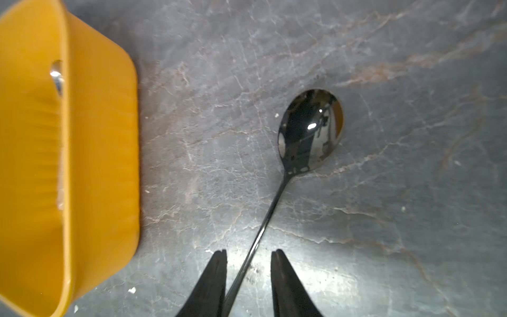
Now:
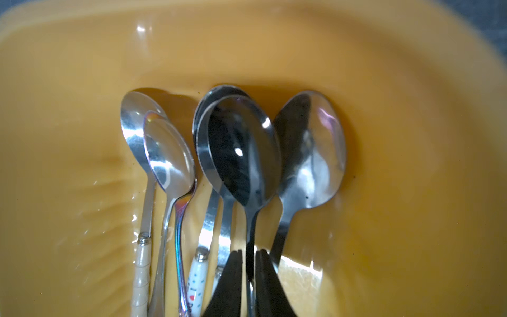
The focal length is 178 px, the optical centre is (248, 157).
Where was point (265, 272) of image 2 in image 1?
on the gripper
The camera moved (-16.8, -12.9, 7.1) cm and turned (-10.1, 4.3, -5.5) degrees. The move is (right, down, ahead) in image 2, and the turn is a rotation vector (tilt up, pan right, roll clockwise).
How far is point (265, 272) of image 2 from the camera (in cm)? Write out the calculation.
Same point in image 1: it moves with the camera, so can't triangulate
Depth by eye ≈ 7.5 cm
